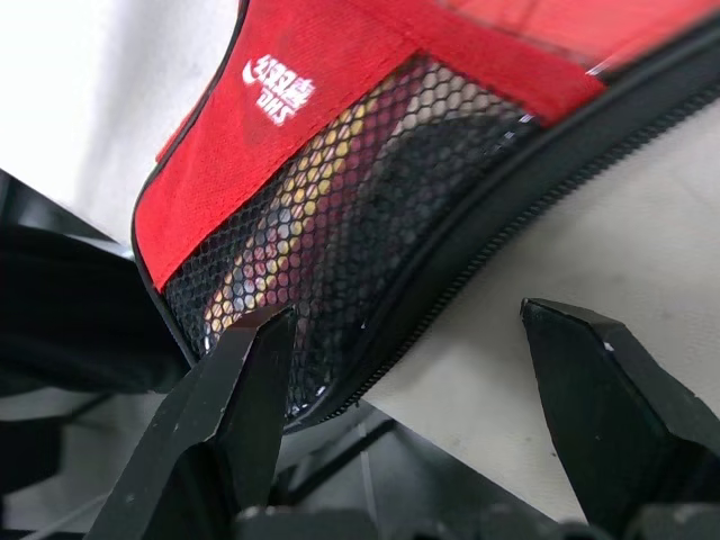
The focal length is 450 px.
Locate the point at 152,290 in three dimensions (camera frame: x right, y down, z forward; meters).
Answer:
(-0.074, 0.008, 0.161)

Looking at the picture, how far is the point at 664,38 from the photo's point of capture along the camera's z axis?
8.0cm

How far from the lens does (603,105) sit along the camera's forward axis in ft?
0.278

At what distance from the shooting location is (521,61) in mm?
93

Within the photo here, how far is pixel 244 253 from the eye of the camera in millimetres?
133

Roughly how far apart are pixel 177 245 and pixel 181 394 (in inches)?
3.94

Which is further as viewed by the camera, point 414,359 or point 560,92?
point 414,359

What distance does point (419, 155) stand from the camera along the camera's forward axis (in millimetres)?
105

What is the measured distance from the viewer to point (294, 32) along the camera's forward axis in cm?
13.5

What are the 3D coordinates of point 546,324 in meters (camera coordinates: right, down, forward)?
(0.038, 0.011, 0.088)

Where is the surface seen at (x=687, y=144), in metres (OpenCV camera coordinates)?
(0.066, -0.025, 0.087)

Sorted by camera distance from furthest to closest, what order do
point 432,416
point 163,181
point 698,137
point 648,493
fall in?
point 163,181, point 432,416, point 698,137, point 648,493

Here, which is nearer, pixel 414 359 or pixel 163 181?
pixel 414 359

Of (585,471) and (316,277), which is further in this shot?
(316,277)

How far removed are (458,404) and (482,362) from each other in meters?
0.013

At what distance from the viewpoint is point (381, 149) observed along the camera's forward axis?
0.364ft

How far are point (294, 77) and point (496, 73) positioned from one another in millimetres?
62

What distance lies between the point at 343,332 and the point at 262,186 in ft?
0.170

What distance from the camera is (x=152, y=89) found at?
0.221m

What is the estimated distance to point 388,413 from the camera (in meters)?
0.122

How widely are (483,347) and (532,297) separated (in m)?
0.017

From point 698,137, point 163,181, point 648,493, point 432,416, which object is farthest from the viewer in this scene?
point 163,181

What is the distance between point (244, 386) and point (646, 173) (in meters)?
0.088
